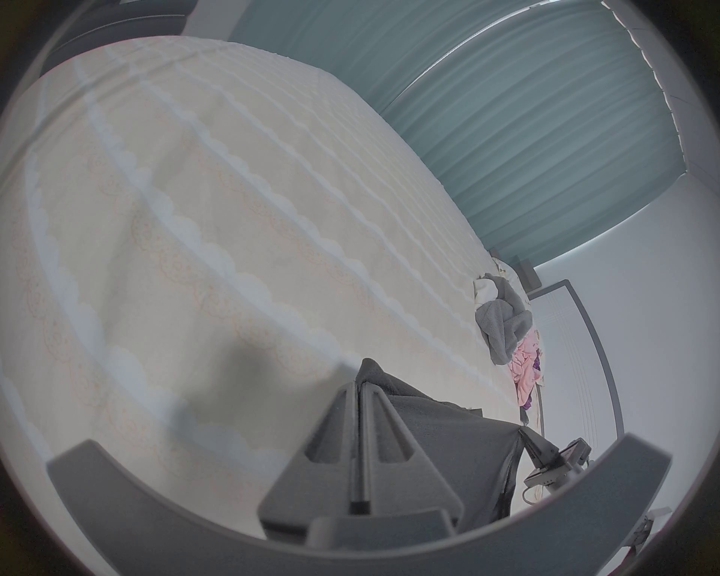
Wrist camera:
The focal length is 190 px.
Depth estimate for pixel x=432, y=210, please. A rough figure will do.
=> 49 cm
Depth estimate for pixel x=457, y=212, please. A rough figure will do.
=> 88 cm
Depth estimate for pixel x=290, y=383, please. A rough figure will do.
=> 10 cm
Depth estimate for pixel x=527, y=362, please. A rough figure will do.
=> 45 cm
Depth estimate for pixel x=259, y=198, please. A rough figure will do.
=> 14 cm
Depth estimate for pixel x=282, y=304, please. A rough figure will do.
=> 12 cm
